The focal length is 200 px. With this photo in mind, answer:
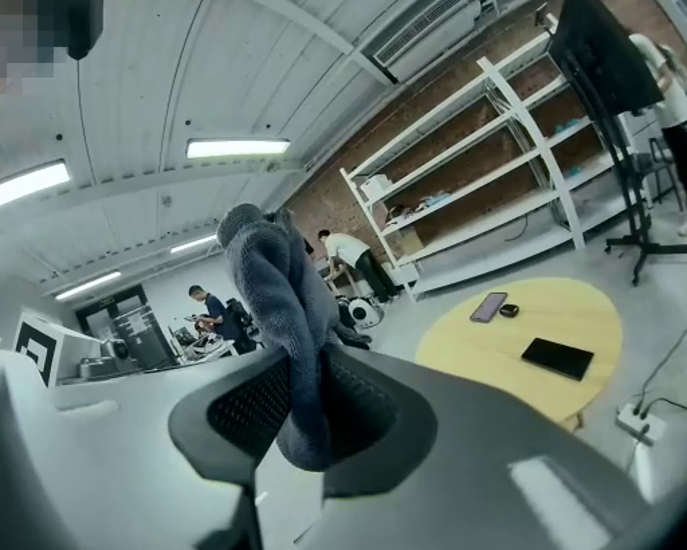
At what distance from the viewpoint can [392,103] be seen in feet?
6.964

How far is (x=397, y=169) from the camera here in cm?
252.3

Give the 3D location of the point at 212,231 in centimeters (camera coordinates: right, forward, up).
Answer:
(-271.5, 361.1, 86.7)

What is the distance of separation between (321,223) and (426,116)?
2463 millimetres

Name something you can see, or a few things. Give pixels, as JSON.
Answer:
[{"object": "cloth", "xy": [281, 311]}]

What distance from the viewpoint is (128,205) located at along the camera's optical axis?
1.552 m

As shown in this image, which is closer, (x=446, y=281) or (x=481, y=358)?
(x=481, y=358)

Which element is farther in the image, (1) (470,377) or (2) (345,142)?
(2) (345,142)

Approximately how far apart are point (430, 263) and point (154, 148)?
3.562 m

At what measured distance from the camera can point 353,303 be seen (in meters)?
2.582

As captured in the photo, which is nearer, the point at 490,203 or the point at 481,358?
the point at 481,358

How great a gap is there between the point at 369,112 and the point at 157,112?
2473mm

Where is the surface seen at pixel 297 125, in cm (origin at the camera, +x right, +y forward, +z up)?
(-55.8, 218.8, 196.6)

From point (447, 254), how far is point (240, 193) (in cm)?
350.6

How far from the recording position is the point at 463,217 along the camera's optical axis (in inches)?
92.35

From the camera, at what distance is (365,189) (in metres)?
2.276

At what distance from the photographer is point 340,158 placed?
288.8 cm

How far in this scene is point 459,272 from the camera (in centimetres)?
224.0
